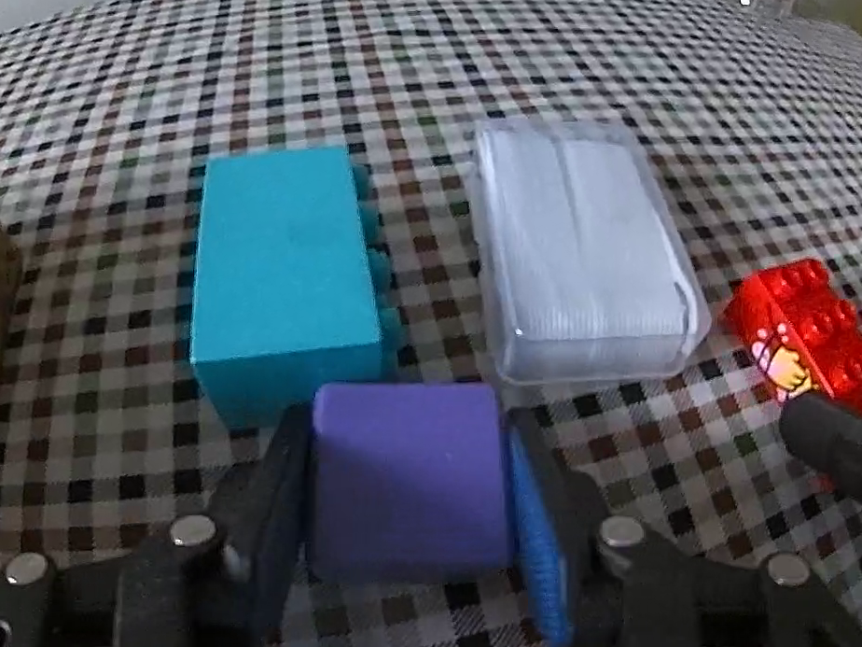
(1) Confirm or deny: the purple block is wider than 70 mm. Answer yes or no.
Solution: No
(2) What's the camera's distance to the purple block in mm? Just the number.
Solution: 104
